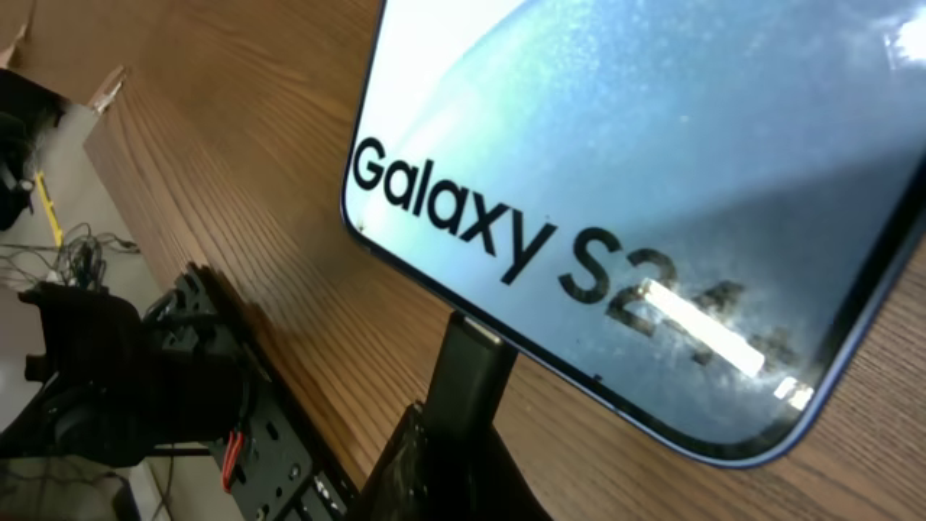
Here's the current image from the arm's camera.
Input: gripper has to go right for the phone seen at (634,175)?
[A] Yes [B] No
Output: [A] Yes
